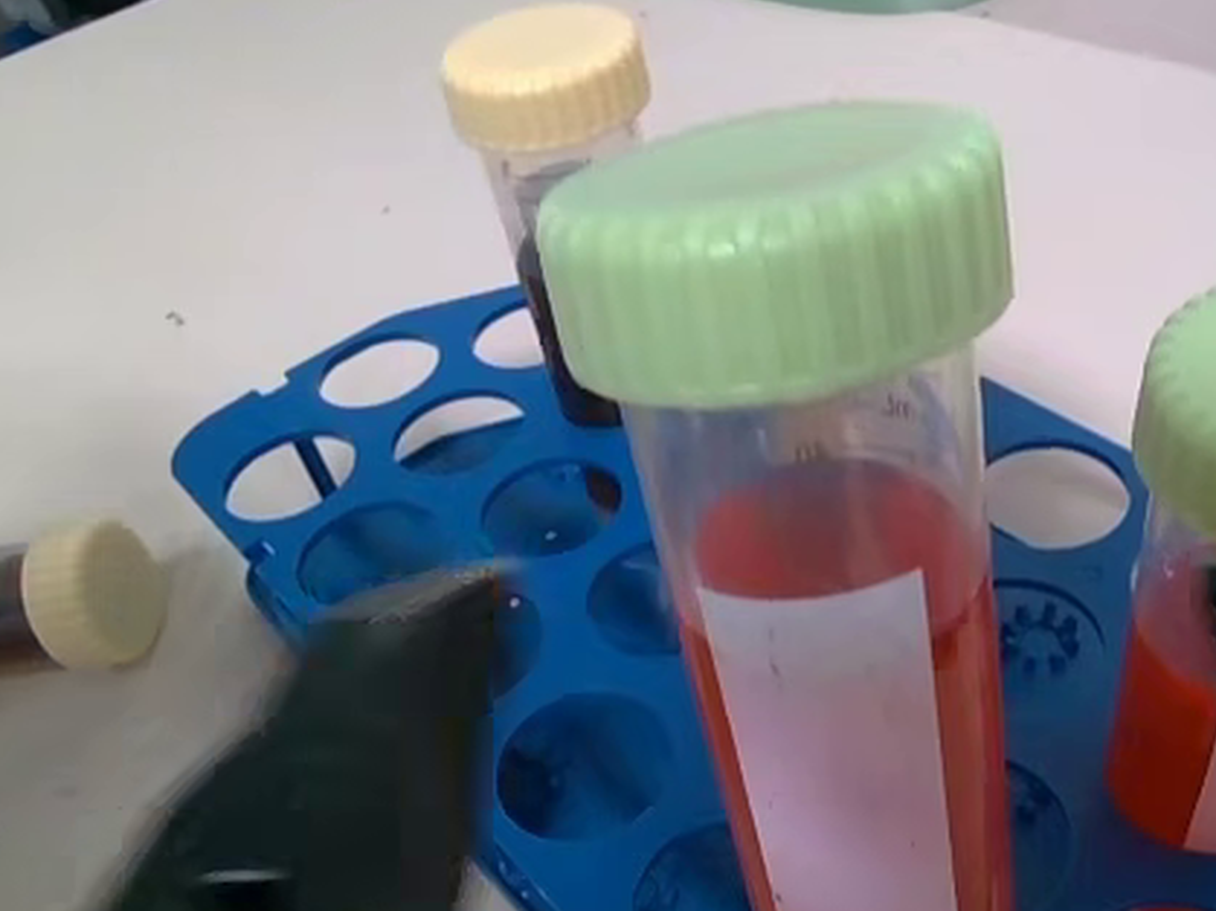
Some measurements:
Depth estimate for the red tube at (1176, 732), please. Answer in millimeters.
141 mm

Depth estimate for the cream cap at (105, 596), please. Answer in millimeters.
248 mm

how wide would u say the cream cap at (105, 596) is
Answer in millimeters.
31 mm

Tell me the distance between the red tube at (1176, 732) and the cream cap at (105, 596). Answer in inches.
8.7 in

